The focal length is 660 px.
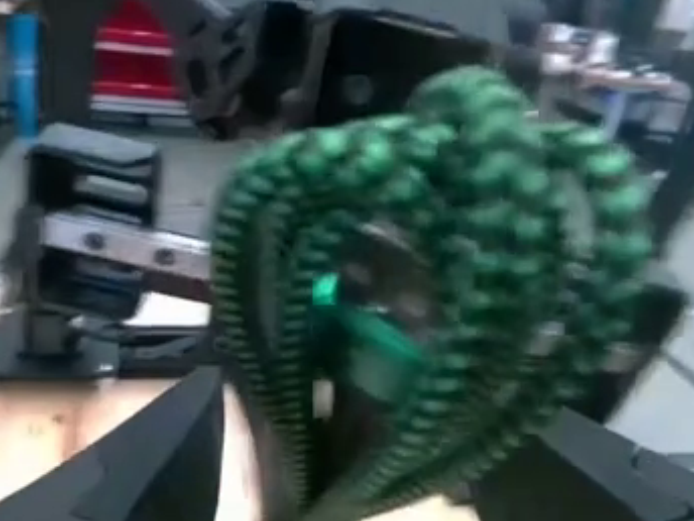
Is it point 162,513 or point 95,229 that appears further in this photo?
point 95,229

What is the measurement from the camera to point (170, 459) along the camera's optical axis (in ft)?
0.229

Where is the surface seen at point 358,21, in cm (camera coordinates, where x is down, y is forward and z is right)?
(-6.2, 17.4, 0.2)

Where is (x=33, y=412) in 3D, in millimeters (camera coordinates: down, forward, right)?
(138, 561, -284)

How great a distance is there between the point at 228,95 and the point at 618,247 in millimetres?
233

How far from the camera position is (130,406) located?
0.597m

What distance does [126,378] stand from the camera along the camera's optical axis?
24.97 inches

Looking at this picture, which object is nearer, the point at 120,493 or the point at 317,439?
the point at 120,493

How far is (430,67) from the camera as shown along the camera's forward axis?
0.589 ft

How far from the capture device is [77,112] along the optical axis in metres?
0.496

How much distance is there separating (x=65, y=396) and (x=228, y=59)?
17.47 inches

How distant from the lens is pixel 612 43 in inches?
201.63

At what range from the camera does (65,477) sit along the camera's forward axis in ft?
0.210

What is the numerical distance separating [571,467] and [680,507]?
12mm

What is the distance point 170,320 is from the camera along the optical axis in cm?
73.0

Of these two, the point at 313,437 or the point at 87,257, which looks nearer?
the point at 313,437

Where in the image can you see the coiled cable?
(442, 281)
